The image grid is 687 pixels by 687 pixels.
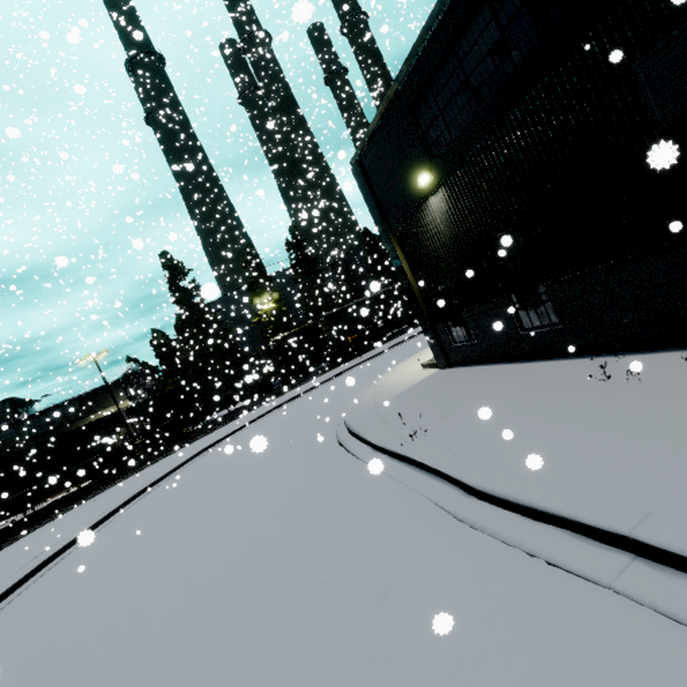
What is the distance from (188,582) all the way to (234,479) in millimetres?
6465

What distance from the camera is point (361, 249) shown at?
6388 cm

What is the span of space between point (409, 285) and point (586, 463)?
10344 mm

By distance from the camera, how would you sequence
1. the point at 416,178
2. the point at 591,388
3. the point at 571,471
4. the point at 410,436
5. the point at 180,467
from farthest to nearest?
the point at 180,467, the point at 416,178, the point at 410,436, the point at 591,388, the point at 571,471

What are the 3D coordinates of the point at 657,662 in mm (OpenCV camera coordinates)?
(2100, 2122, 2748)

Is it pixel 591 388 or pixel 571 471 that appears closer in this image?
pixel 571 471

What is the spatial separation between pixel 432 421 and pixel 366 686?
6138 millimetres

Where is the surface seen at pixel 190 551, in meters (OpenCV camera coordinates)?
(-3.18, 4.37, 9.31)

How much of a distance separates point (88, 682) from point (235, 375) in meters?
35.8

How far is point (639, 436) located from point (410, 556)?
3122mm

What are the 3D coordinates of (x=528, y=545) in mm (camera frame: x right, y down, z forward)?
(1916, 2086, 4337)

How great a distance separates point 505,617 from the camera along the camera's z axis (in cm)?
371

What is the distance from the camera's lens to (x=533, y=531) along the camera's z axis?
4516 mm

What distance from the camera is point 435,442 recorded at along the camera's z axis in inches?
319

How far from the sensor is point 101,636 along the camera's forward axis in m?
7.26

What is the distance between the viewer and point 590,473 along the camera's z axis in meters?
4.72

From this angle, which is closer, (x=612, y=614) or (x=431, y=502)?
(x=612, y=614)

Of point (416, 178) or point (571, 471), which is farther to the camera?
point (416, 178)

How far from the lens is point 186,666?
5.32 meters

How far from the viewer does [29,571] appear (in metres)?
13.4

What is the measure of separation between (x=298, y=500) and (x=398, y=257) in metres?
8.66

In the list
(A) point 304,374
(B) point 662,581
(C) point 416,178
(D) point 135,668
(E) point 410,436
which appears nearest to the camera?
(B) point 662,581

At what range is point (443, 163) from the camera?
10.8m
